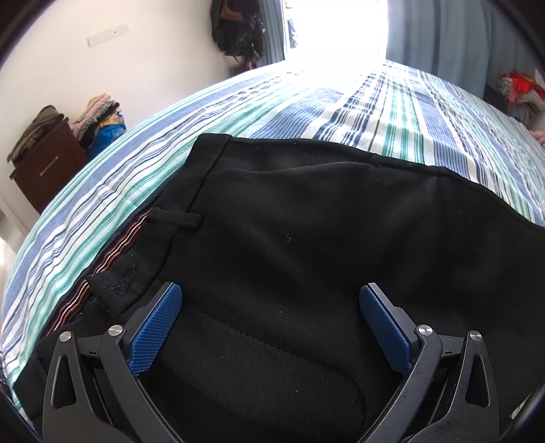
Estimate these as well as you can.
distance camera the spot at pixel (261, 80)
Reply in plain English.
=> Close to 394 mm.
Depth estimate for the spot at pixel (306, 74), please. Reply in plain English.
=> The depth is 414 mm.
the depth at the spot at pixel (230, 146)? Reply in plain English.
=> Roughly 185 mm.
